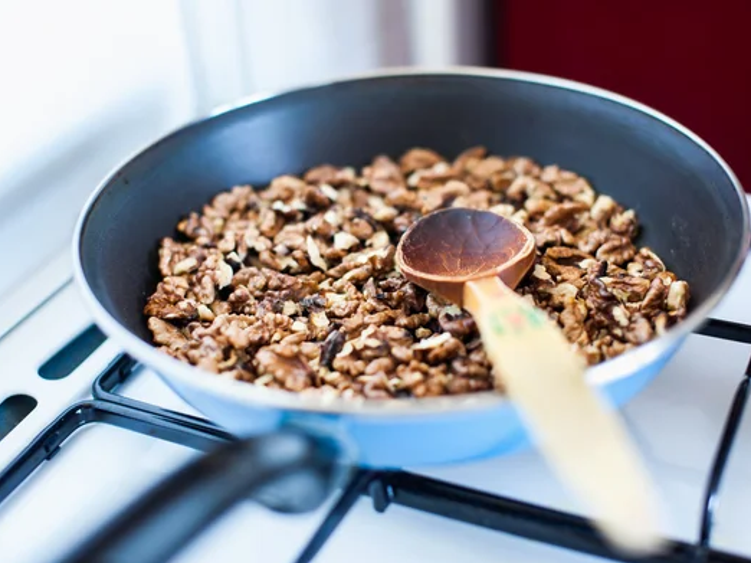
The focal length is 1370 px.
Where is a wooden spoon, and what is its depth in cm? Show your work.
Location: (534, 365)
Endpoints: (436, 212), (652, 552)
Apparent size = sqrt((652 - 436)**2 + (552 - 212)**2) = 403 px
Actual size ~ 14.3 cm
Depth = focal length * actual size / apparent size = 1370 * 14.3 / 403 = 48.6 cm
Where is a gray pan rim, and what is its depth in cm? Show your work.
Location: (394, 406)
Endpoints: (101, 326), (745, 233)
Apparent size = sqrt((745 - 101)**2 + (326 - 233)**2) = 651 px
Actual size ~ 23.2 cm
Depth = focal length * actual size / apparent size = 1370 * 23.2 / 651 = 48.8 cm
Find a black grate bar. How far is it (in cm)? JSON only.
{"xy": [744, 399], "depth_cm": 55.5}
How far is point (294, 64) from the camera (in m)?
0.806
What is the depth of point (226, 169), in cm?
70.0
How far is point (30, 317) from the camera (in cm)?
66.6
